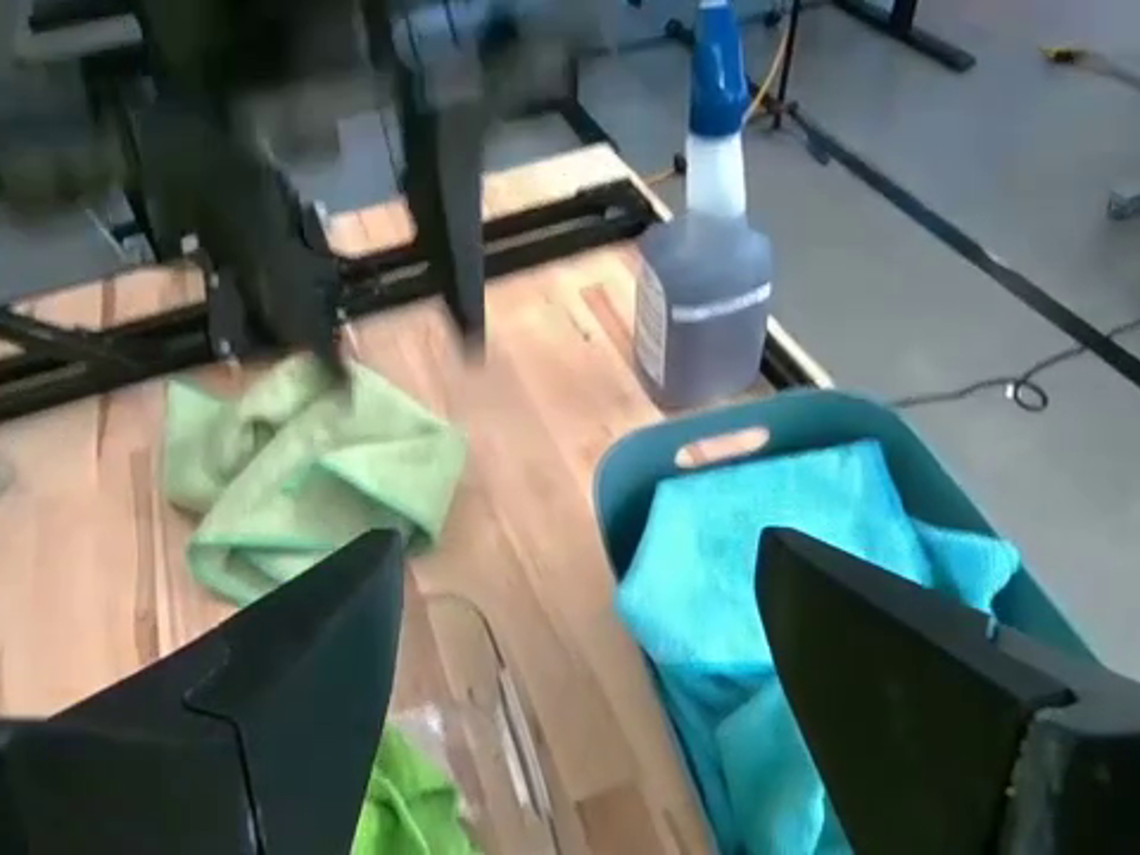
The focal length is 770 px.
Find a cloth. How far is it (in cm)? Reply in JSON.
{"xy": [305, 464], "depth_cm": 54.6}
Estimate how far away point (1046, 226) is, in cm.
213.3
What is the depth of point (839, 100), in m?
2.71
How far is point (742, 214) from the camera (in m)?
0.52
